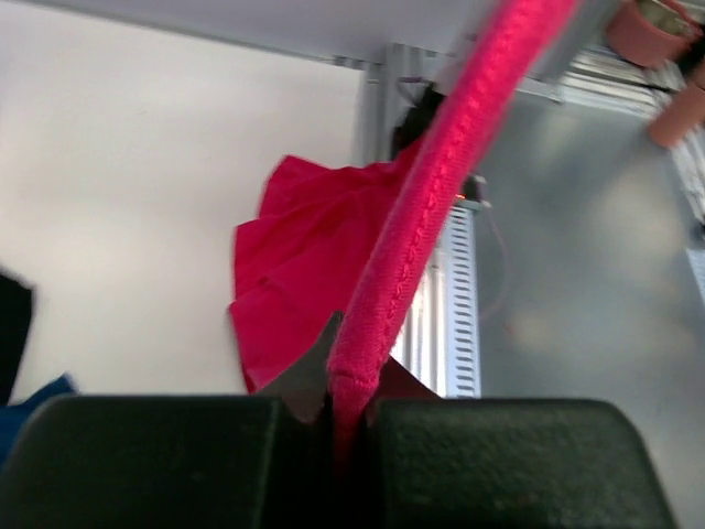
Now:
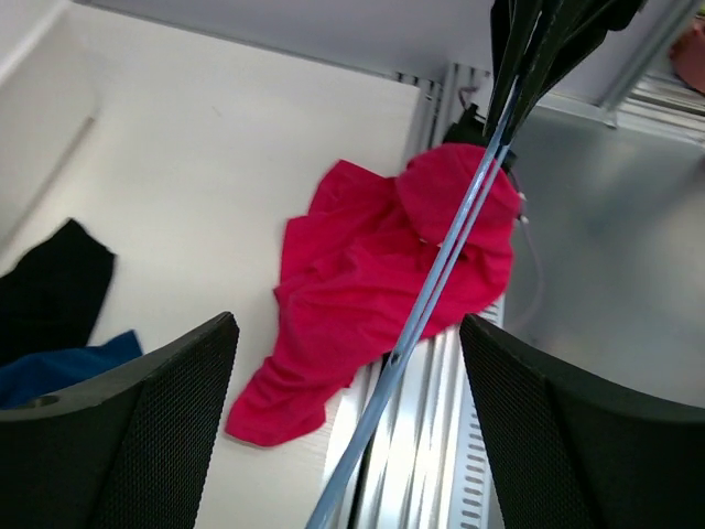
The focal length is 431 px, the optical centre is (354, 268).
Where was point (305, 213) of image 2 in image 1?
[255, 217]
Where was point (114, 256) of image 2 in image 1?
[31, 291]
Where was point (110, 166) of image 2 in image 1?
[15, 183]
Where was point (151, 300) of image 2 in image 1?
[85, 336]
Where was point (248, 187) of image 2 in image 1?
[186, 194]
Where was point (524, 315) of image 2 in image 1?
[496, 302]
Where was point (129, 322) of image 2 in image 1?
[59, 366]
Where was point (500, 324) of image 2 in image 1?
[475, 314]
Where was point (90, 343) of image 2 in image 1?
[13, 398]
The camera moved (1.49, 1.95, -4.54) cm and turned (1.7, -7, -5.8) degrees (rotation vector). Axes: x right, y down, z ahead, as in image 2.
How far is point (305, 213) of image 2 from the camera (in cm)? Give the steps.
Same point in image 1: (255, 217)
Lens distortion: small
Without the rotation = (255, 217) rotated by (-1.7, 7, 5.8) degrees = (314, 224)
Disparity in y = 224 - 213 = 11 px
Pixels from centre = 224 - 268 = -44 px
Depth = (focal length * move down - pixels from centre * move ahead) / disparity = (431 * 1.95 - (-44) * (-4.54)) / 11 = (840.45 - 199.76) / 11 = 640.69 / 11 = 58.2 cm
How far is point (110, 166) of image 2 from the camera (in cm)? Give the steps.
Same point in image 1: (15, 183)
Lens distortion: small
Without the rotation = (15, 183) rotated by (-1.7, 7, 5.8) degrees = (103, 174)
Disparity in y = 174 - 166 = 8 px, too small to triangulate
Depth by eye: about 59.0 cm
